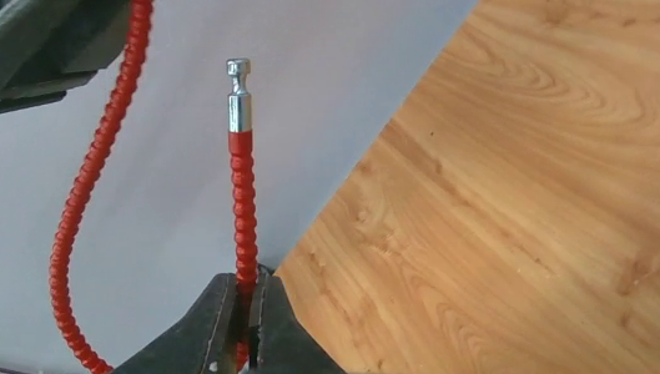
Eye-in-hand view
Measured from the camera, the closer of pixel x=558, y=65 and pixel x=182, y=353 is pixel x=182, y=353.
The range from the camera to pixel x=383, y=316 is 20.4 inches.
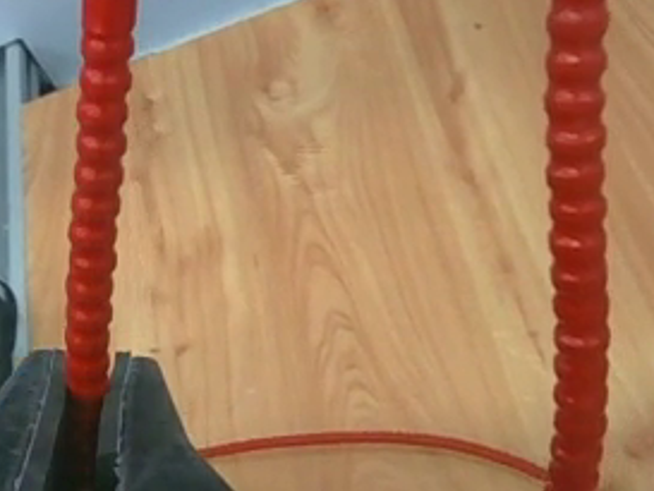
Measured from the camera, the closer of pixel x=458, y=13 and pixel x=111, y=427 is pixel x=111, y=427.
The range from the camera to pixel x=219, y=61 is 24.8 inches.
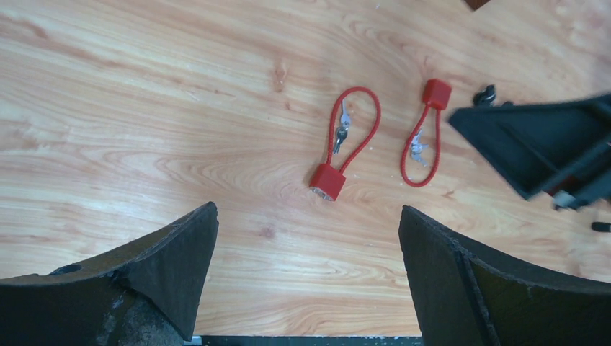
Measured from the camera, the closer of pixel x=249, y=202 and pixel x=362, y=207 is pixel x=249, y=202.
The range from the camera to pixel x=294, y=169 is 13.8 inches.
